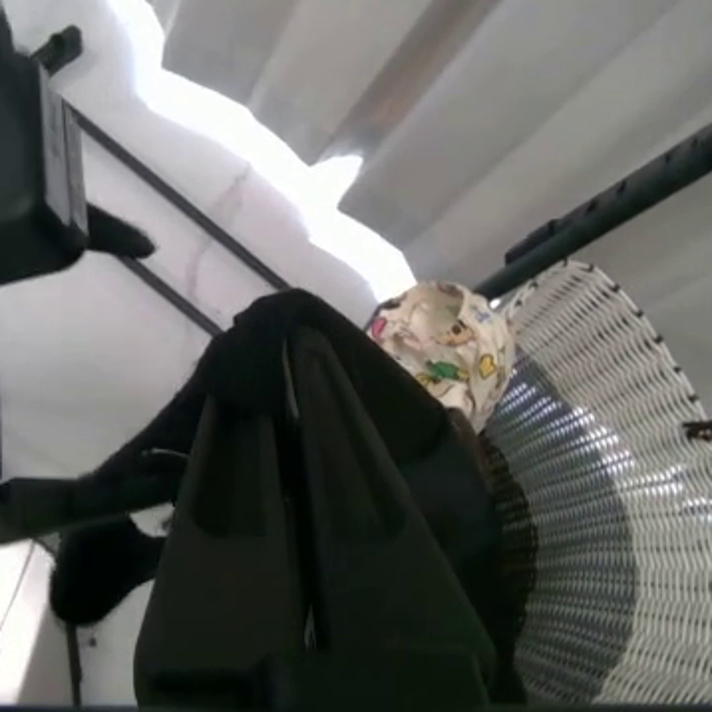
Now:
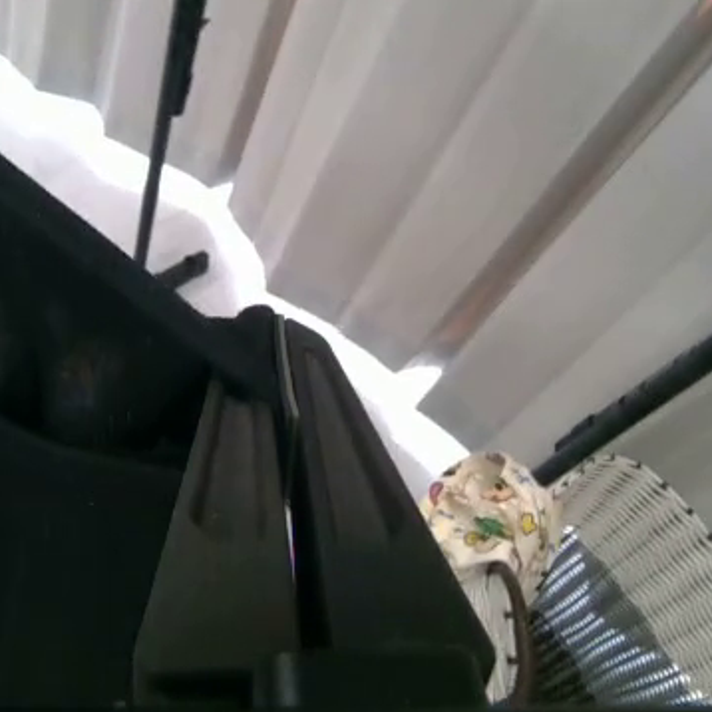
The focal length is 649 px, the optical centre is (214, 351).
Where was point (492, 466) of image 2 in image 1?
[444, 297]
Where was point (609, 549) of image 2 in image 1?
[548, 353]
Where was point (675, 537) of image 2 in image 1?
[620, 340]
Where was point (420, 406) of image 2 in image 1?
[341, 205]
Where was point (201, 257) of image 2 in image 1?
[71, 34]
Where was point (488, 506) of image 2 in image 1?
[443, 350]
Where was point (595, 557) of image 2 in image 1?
[533, 361]
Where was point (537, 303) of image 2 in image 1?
[481, 73]
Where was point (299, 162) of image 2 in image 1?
out of view
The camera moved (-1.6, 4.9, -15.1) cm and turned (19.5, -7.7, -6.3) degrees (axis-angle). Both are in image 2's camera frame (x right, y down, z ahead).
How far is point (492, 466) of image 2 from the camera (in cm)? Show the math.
In image 1: (444, 297)
Lens distortion: small
Corrected for the turn = (444, 297) rotated by (-19.5, 7.7, 6.3) degrees = (552, 559)
Disparity in y = 559 - 466 = 93 px
Pixels from centre = 559 - 351 = 208 px
Depth = (focal length × move down - pixels from centre × move ahead) / disparity = (649 × 4.9 - 208 × (-15.1)) / 93 = (3180.1 - (-3140.8)) / 93 = 6320.9 / 93 = 68.0 cm
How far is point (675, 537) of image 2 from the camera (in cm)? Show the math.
In image 1: (620, 340)
Lens distortion: too large to triangulate
Depth by eye ≈ 75.8 cm
